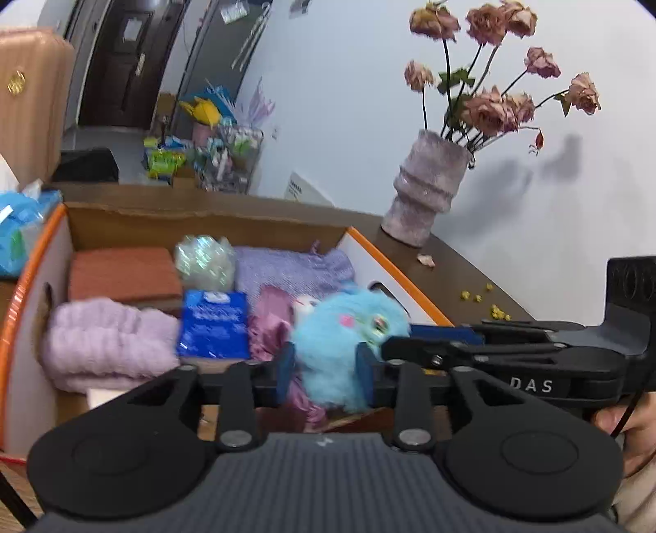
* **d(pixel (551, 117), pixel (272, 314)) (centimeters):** 77.5
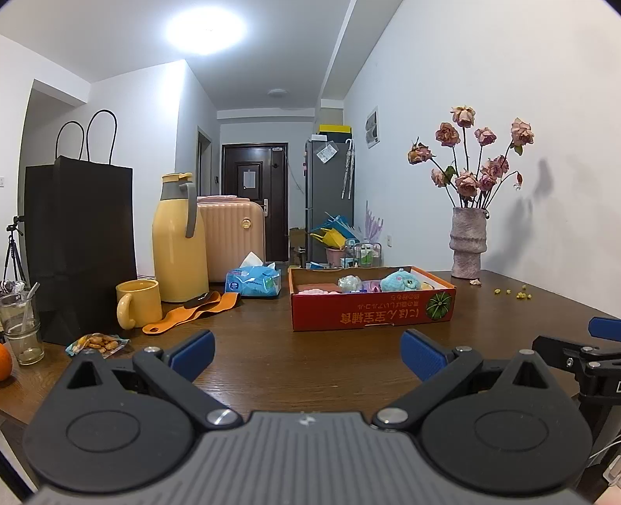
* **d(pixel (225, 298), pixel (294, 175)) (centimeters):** 462.9
